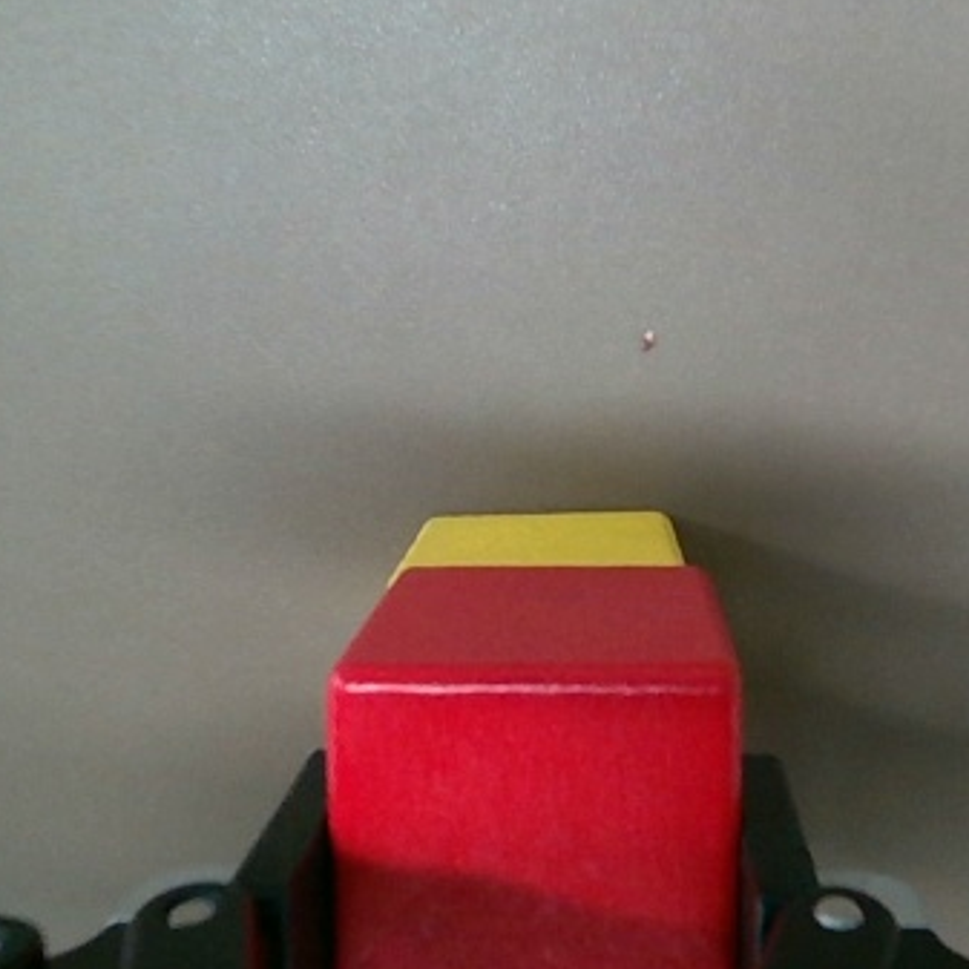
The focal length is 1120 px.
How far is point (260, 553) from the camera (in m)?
0.226
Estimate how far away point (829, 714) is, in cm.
23.3
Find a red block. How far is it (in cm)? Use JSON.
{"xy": [533, 812], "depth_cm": 13.7}
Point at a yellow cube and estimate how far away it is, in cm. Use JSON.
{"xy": [539, 542], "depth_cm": 20.3}
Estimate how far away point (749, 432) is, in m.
0.225
